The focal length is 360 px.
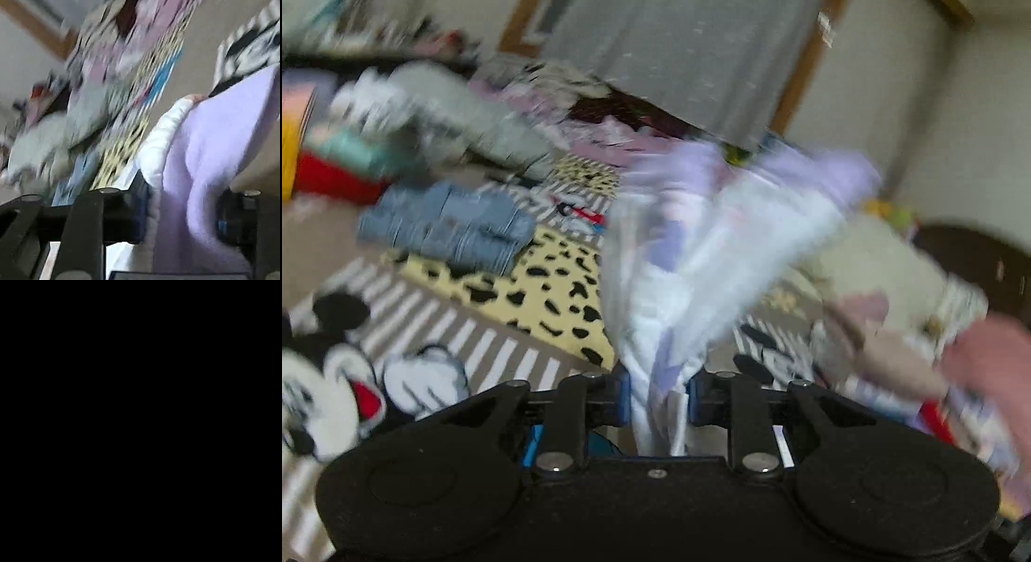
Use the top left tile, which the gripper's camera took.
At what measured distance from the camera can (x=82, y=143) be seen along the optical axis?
1070 mm

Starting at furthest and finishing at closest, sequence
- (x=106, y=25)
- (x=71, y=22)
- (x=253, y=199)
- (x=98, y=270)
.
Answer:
(x=71, y=22)
(x=106, y=25)
(x=253, y=199)
(x=98, y=270)

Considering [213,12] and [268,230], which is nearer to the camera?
[268,230]

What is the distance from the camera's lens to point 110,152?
726mm

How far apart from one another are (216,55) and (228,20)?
128 millimetres

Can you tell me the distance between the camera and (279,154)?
247 millimetres

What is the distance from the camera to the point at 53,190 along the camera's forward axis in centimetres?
92.1

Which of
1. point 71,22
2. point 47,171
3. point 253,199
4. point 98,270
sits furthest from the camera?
point 71,22

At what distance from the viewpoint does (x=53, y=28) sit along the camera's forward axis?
6.797 feet

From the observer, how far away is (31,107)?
6.964 ft

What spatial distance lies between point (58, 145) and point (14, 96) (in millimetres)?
1585

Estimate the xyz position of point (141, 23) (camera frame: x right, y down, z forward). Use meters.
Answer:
(0.003, -0.463, 1.373)

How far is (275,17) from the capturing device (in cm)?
41.8

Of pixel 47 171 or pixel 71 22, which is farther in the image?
pixel 71 22

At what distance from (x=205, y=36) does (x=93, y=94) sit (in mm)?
477

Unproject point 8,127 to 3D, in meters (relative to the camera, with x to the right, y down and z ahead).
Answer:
(-0.888, -0.068, 2.295)

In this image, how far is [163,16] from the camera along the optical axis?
1.29m

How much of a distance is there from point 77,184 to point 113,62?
3.032 ft

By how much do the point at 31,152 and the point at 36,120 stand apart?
924mm

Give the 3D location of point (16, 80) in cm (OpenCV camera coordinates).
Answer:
(-85.4, -38.8, 234.0)

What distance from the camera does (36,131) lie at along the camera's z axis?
1.16 metres

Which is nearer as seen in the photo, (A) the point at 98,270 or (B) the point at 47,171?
(A) the point at 98,270

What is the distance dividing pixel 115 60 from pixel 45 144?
1.924ft
